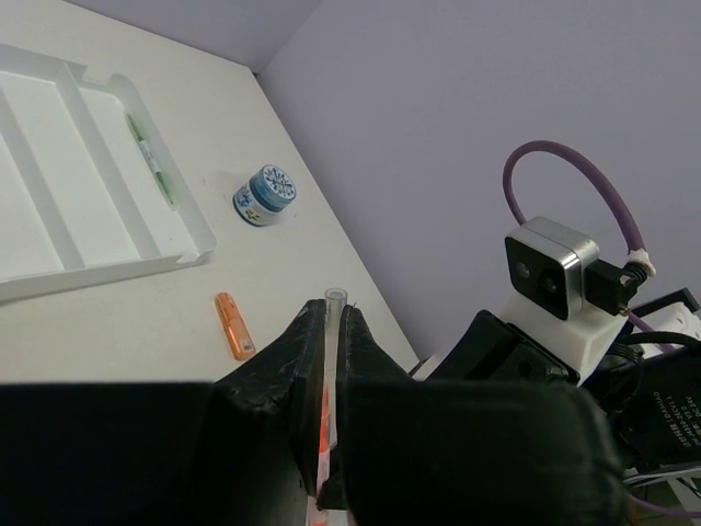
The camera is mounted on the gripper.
range to the orange stick located at (233, 324): 19.8 inches.
depth of the point at (599, 229): 26.3 inches.
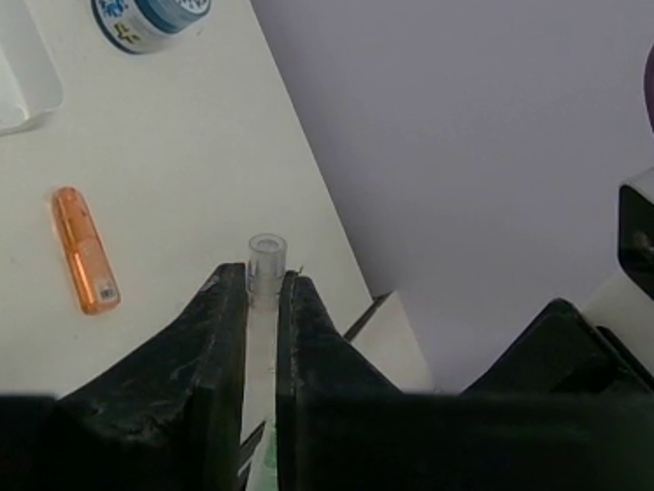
range to the point at (312, 267): 27.9 inches.
depth of the orange stick located at (85, 249): 17.2 inches.
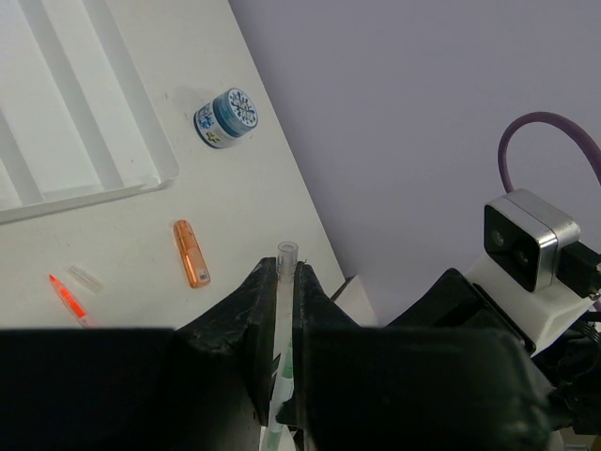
range to the orange stick located at (191, 253): 17.4 inches.
depth of the point at (485, 64): 24.2 inches.
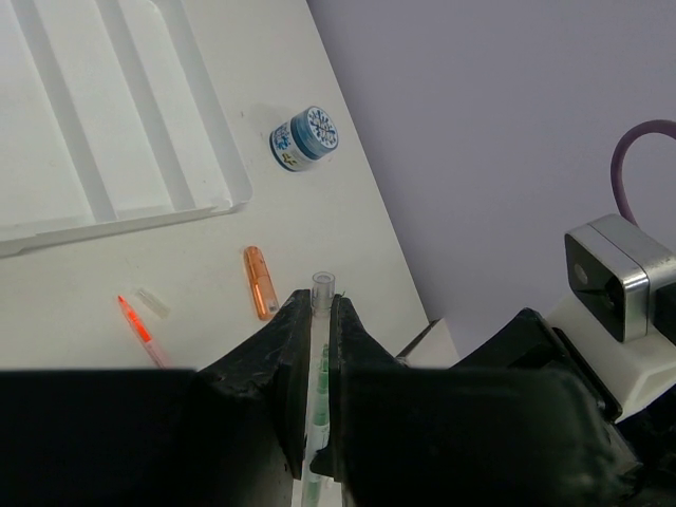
range to the orange stick located at (259, 281): 18.2 inches.
depth of the point at (627, 343): 6.8 inches.
